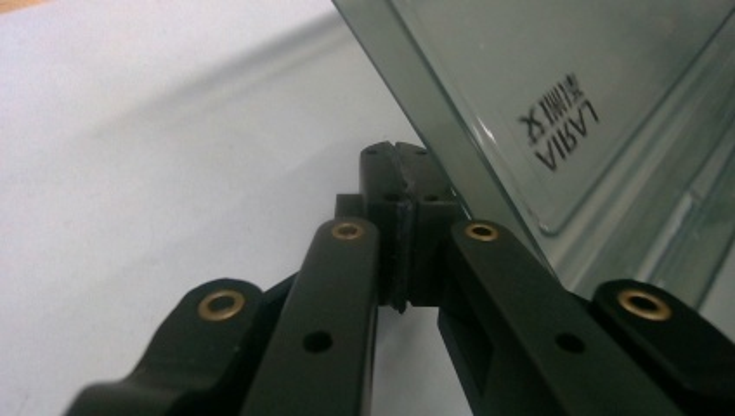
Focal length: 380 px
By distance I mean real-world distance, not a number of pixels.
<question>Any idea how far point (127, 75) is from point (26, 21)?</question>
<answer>about 0.033 m</answer>
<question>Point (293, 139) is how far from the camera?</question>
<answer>about 0.114 m</answer>
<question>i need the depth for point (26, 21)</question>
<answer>about 0.110 m</answer>
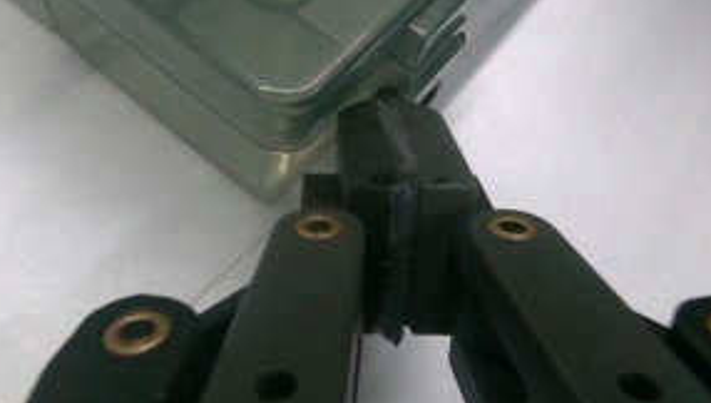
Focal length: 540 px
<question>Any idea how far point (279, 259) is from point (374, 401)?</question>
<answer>about 0.049 m</answer>
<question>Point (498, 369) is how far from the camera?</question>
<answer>about 0.077 m</answer>
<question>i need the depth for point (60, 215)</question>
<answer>about 0.111 m</answer>
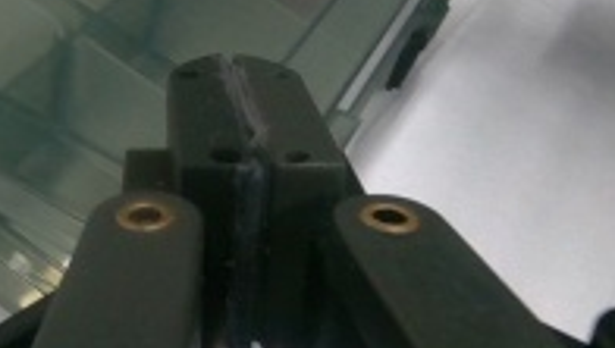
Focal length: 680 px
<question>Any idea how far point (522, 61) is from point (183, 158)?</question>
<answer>about 0.226 m</answer>
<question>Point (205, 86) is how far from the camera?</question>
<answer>about 0.109 m</answer>
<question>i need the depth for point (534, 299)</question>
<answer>about 0.219 m</answer>
